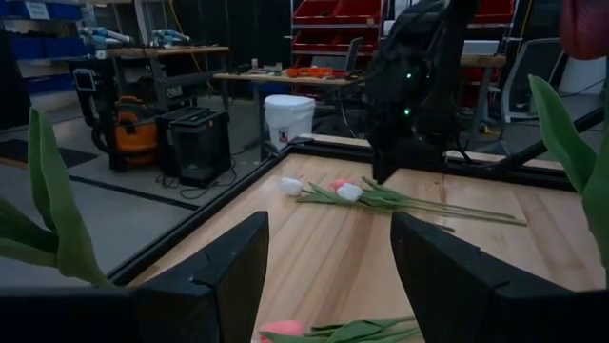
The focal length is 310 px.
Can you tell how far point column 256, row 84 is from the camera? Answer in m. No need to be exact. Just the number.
3.3

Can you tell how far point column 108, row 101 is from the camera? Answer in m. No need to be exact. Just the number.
3.3

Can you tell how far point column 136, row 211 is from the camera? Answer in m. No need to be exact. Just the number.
2.1

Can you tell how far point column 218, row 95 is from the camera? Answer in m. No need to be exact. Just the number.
3.8

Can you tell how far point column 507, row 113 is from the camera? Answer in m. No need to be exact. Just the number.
2.7

